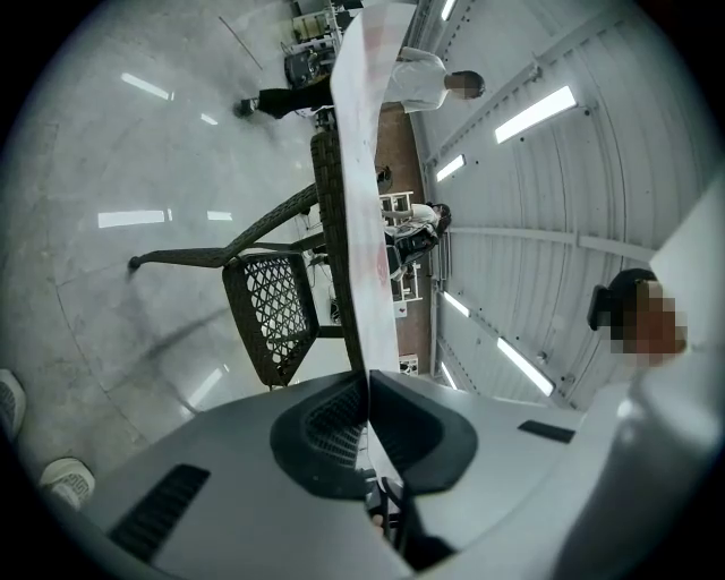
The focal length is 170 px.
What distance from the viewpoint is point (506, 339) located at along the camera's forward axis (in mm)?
2603

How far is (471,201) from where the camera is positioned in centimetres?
322.4

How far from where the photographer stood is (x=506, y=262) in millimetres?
2503

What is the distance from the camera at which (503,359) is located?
264.5cm

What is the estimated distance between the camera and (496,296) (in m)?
2.902

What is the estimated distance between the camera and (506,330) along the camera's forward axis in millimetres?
2615

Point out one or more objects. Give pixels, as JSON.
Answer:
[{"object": "cloth", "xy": [367, 228]}, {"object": "dark woven table", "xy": [272, 318]}]

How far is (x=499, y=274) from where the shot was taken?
2774 millimetres

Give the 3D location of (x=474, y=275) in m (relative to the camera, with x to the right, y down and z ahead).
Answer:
(2.645, -0.284, 3.702)

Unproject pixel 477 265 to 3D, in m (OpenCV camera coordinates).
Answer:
(2.608, -0.507, 3.505)

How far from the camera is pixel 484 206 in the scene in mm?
2851

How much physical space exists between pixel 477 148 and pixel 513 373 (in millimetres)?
4361
